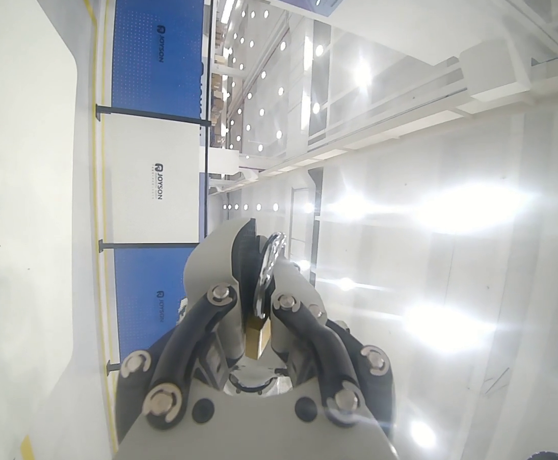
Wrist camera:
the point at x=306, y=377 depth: 0.08 metres
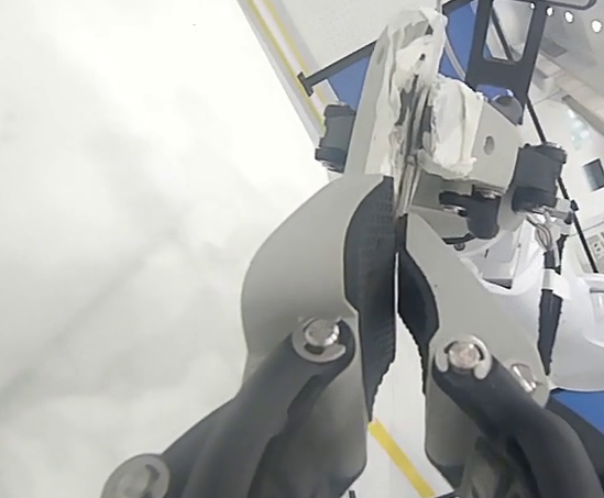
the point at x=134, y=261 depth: 0.30 metres
